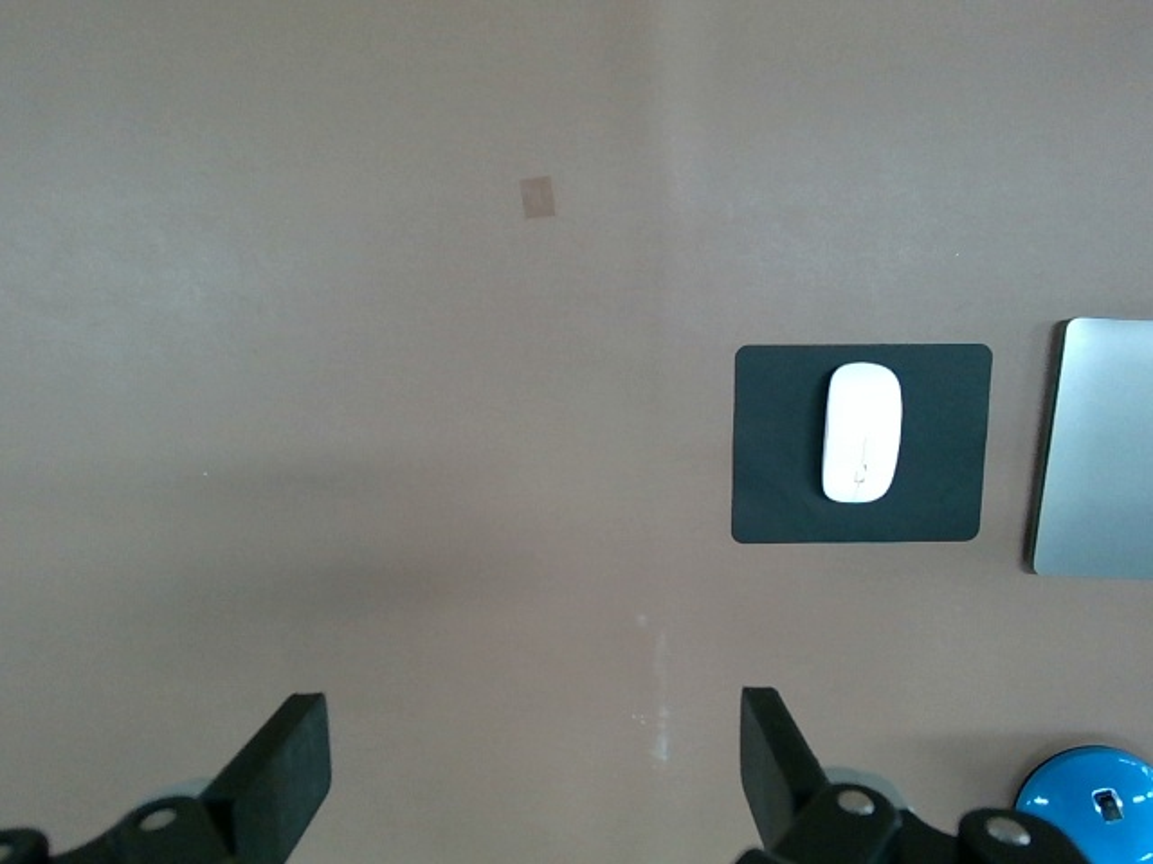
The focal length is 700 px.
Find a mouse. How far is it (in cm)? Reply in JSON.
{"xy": [862, 409], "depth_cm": 54.8}
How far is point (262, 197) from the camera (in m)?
0.535
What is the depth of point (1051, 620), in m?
0.588
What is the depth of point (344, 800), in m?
0.608
